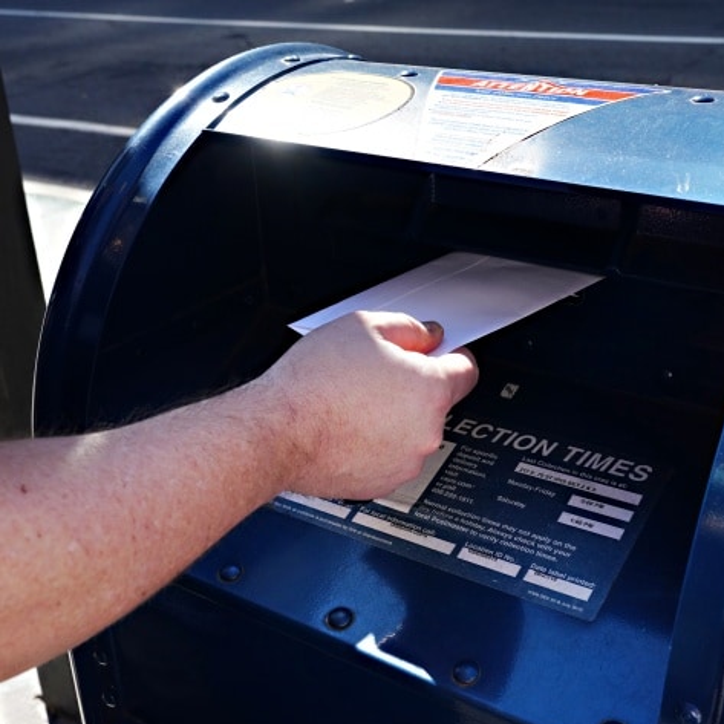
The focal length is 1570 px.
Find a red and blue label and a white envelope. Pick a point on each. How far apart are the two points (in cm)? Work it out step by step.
Red and blue label: at (539, 88), depth ≈ 102.5 cm
White envelope: at (463, 296), depth ≈ 98.9 cm
Gap in the image plane ≈ 14.7 cm
Depth gap = 102.5 − 98.9 = 3.6 cm
Total distance = √(gap in the image plane² + depth gap²) = √(14.7² + 3.6²) = 15.1 cm
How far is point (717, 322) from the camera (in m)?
0.98
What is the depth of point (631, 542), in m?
0.95
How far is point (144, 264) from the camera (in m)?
1.03
